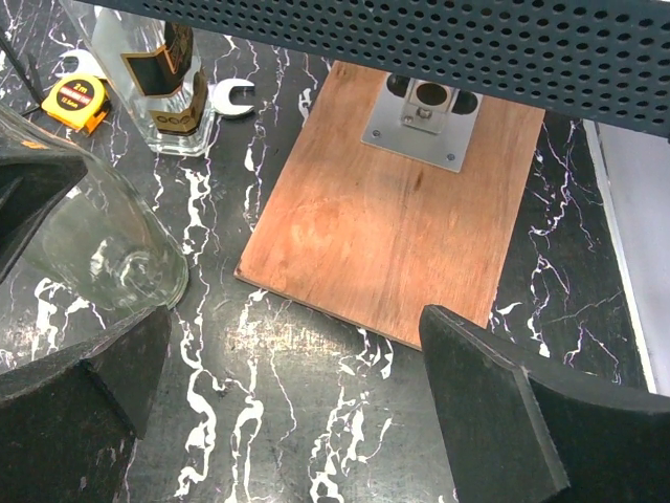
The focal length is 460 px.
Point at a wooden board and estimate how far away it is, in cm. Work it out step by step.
Pixel: (382, 233)
Endpoints: (281, 175), (509, 237)
Size in the image = √((509 − 281)² + (237 − 175)²) = 236 px
Actual size ≈ 21.7 cm
Distance from the camera = focal length × actual size / size in the image = 460 × 21.7 / 236 = 42.3 cm
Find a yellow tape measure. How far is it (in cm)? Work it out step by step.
Pixel: (77, 104)
Endpoints: (55, 85), (104, 117)
Size in the image = √((104 − 55)² + (117 − 85)²) = 59 px
Actual size ≈ 5.9 cm
Distance from the camera = focal length × actual size / size in the image = 460 × 5.9 / 59 = 46.0 cm
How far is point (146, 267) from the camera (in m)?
0.327
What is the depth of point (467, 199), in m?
0.424
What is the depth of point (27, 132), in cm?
21.2
